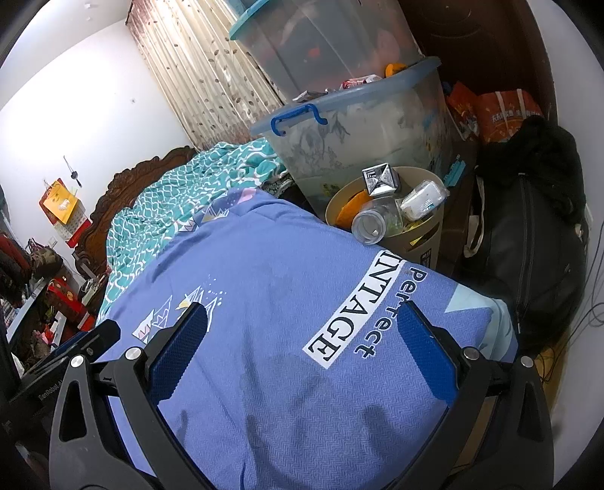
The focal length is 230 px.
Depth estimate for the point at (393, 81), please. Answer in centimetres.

Around 30.2 centimetres.

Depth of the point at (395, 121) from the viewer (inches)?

About 14.3 inches from the camera.

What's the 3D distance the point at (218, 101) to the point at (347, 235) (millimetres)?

roughly 1776 millimetres

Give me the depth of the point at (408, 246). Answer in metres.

0.297 metres, roughly.

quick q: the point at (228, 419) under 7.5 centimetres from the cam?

Nope.

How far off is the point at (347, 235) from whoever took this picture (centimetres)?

Approximately 30.3 centimetres.

